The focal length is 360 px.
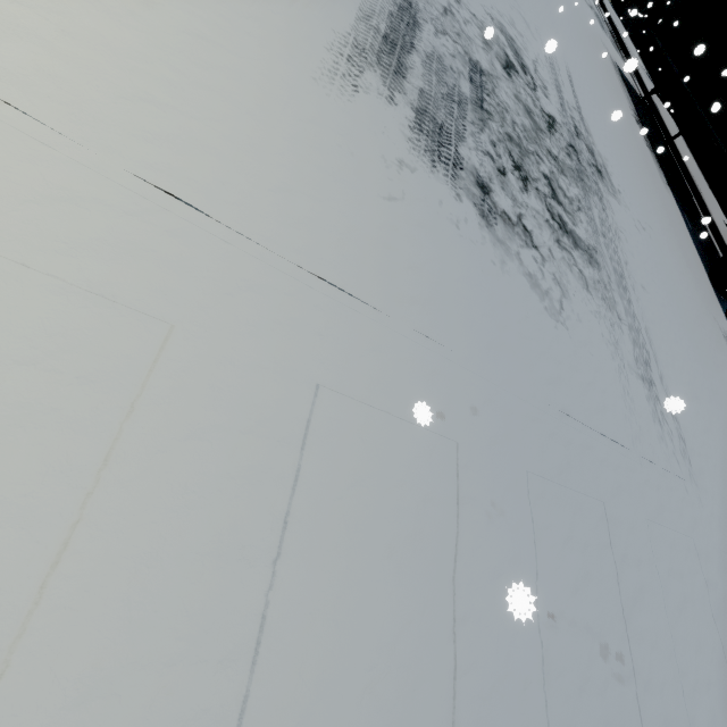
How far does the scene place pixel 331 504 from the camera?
1.37 meters

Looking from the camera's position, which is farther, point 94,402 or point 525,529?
point 525,529

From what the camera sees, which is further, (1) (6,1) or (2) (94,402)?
(1) (6,1)

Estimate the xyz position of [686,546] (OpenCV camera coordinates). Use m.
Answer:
(2.61, 1.48, 2.94)

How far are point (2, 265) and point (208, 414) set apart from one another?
28.3 inches

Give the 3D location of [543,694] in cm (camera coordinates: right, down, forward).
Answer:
(80, 148, 162)

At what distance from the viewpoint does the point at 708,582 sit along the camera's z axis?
9.59 feet

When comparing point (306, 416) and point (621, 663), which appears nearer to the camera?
point (306, 416)

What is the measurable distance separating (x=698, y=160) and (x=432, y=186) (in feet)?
80.0

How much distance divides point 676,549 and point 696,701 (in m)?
0.93

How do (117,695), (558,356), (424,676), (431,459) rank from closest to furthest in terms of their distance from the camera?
(117,695) → (424,676) → (431,459) → (558,356)

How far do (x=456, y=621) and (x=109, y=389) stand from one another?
157 cm

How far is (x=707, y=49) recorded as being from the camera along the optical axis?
38.3 feet

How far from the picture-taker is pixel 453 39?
4129mm

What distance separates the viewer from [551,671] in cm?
169

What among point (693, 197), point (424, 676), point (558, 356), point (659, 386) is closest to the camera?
point (424, 676)

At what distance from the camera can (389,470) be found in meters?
1.56

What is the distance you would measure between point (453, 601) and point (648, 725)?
153 cm

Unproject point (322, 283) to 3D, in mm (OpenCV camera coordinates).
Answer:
(-198, -382, 1733)

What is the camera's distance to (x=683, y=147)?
1661cm

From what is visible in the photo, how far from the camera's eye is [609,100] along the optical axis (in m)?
9.94

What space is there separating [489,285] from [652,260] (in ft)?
17.0

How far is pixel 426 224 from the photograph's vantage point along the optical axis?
243 centimetres
